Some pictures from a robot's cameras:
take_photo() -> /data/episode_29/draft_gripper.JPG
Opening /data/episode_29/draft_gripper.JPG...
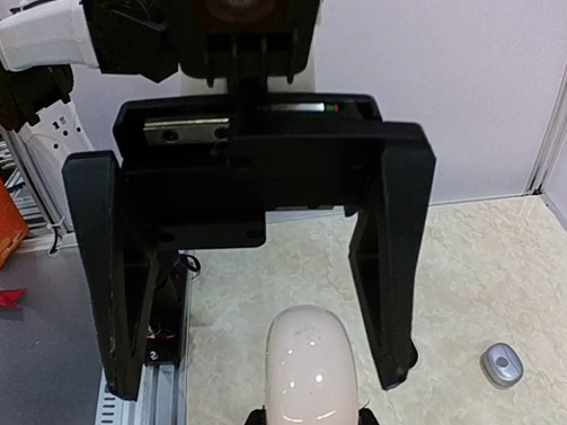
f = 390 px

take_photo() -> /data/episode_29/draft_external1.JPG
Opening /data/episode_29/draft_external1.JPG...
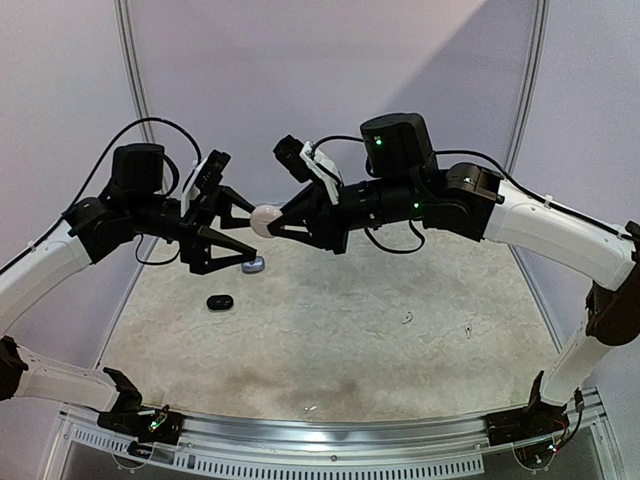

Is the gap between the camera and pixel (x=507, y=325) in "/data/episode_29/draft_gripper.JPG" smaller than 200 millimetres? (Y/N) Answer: N.
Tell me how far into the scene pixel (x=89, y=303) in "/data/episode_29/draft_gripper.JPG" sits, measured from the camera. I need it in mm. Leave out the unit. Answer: 565
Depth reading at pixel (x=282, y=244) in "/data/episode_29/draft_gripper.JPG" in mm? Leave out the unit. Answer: 642
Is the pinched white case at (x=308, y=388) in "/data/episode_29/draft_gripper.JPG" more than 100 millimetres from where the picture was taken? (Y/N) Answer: N.
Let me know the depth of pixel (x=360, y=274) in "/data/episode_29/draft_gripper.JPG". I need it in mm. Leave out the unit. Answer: 155
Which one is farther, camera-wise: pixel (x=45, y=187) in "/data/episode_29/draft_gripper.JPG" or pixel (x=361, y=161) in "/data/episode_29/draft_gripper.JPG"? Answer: pixel (x=45, y=187) in "/data/episode_29/draft_gripper.JPG"
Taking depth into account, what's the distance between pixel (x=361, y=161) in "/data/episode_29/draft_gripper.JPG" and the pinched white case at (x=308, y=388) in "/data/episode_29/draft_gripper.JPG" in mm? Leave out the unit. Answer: 87
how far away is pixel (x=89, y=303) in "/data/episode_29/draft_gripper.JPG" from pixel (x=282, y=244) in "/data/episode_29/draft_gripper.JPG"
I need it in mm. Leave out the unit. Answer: 340
